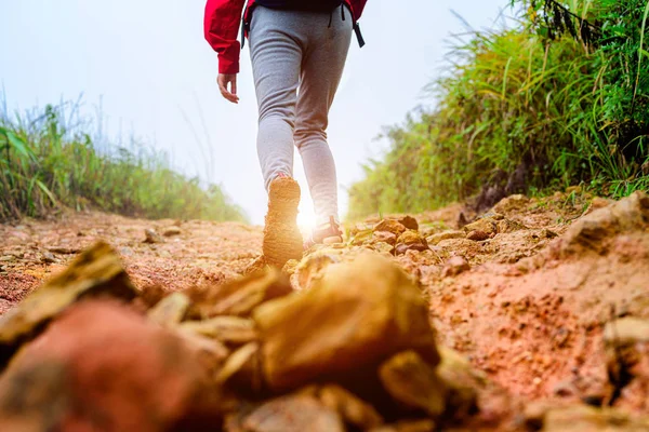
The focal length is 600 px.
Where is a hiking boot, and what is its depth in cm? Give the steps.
Pixel: (282, 223)
Edge pixels: (280, 268), (285, 175)
Apparent size = √((285 - 280)² + (268 - 175)²) = 93 px
True size ≈ 26.0 cm
Distance from the camera = focal length · true size / apparent size = 600 · 26.0 / 93 = 167.7 cm
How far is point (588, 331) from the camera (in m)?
1.11
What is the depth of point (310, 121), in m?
2.07
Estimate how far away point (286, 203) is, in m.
1.67
